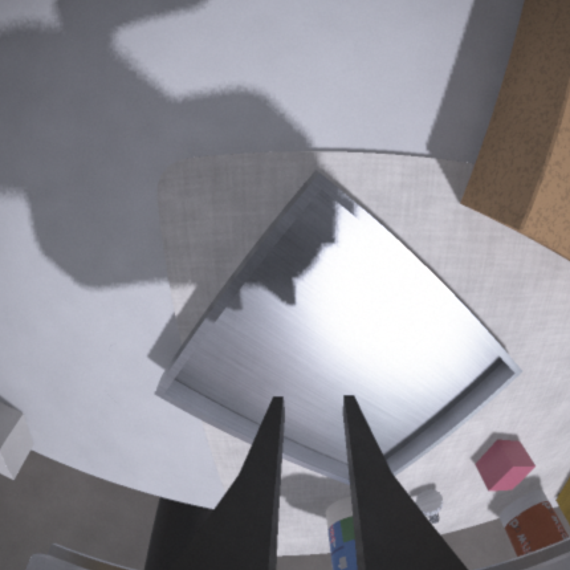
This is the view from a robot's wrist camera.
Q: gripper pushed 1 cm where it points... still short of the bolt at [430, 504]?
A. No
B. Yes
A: B.
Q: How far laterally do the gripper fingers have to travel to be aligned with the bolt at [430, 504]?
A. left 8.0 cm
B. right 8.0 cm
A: B.
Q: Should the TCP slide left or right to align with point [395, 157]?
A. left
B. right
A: B.
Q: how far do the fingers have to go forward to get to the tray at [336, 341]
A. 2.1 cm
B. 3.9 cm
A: B.
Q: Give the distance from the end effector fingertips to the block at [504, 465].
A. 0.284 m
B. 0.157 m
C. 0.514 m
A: B.
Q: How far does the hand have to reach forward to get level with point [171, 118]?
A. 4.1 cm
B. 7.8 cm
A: A.
